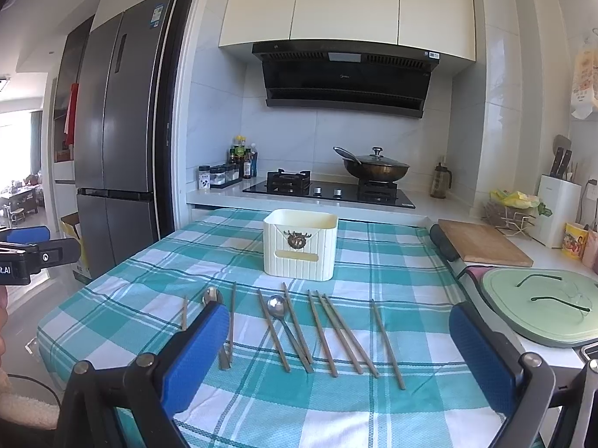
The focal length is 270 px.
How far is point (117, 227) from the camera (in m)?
1.091
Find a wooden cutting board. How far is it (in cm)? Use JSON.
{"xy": [476, 243], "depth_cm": 66.9}
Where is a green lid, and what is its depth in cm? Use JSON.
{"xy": [527, 286], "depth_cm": 44.3}
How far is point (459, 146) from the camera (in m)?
1.251
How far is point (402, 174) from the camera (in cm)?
121.3
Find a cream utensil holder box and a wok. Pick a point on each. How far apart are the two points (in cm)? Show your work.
Cream utensil holder box: pixel (298, 239), depth ≈ 56.2 cm
Wok: pixel (375, 166), depth ≈ 113.4 cm
Offset across the image ≈ 37.2 cm
Depth offset = 113.4 - 56.2 = 57.2 cm
Distance = sqrt(offset across the image^2 + depth offset^2) = sqrt(37.2^2 + 57.2^2) = 68.2 cm
